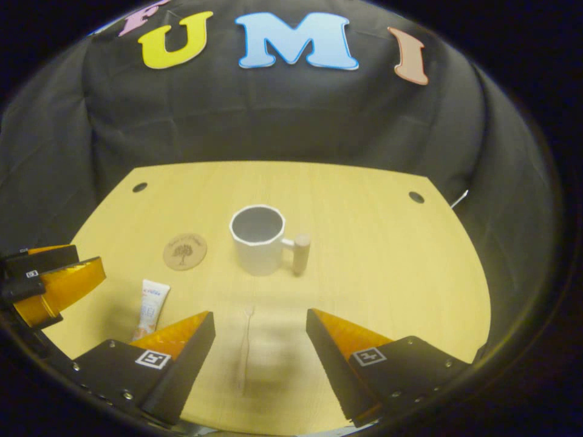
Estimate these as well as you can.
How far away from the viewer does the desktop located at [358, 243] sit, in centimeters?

38.2 centimeters.

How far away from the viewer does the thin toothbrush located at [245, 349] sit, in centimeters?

21.7 centimeters.

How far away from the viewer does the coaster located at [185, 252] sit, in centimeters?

33.5 centimeters.

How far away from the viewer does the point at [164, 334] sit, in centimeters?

8.5 centimeters.

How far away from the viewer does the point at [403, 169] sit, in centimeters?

66.5 centimeters.

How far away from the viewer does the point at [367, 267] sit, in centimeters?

33.9 centimeters.

